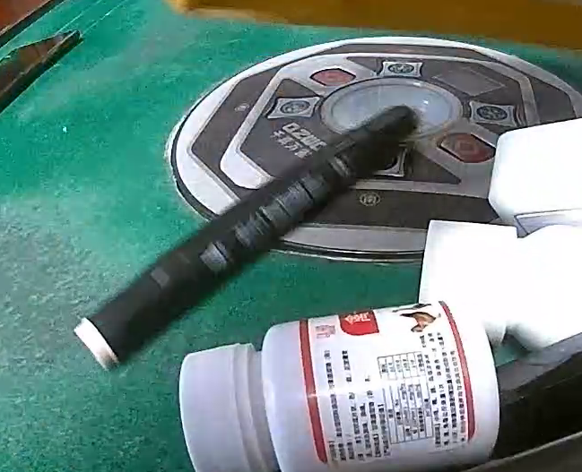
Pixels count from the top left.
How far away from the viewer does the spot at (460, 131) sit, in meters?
Approximately 0.220 meters.
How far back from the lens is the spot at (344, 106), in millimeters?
About 247 millimeters from the camera.
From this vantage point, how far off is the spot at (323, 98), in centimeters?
25.7 centimeters from the camera.
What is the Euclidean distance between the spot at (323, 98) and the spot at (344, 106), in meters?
Straight line: 0.014 meters.
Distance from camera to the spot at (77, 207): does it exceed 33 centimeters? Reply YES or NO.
NO
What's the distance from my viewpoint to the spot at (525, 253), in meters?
Its depth is about 0.119 meters.
